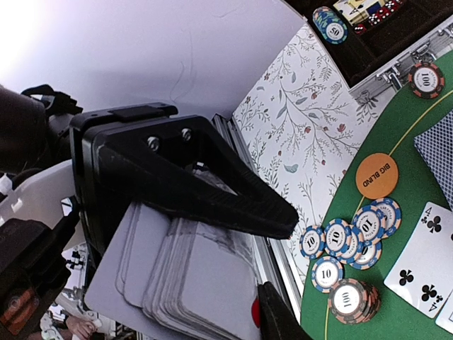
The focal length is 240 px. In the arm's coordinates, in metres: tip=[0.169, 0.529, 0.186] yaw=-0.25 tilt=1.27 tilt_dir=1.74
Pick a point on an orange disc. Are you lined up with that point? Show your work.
Orange disc: pixel (376, 176)
Spot straight below the gripper: (369, 287)
Offset right in the image: about 0.032 m
Offset up in the image: about 0.103 m
Image right, in the arm's axes = (cos(yaw), sin(yaw)) = (cos(-0.25), sin(-0.25)) = (0.969, -0.247)
Image up, in the arm's axes = (-sin(yaw), cos(yaw)) = (0.247, 0.969)
Move = offset right * image right + offset up * image up = 0.032 * (0.969, -0.247) + 0.103 * (0.247, 0.969) = (0.056, 0.092) m
Goal = tip + move = (0.169, 0.529) + (0.056, 0.092) = (0.225, 0.621) m
Length of the move = sqrt(0.056^2 + 0.092^2) = 0.108 m
Lined up (within 0.02 m)? 0.108 >= 0.02, so no
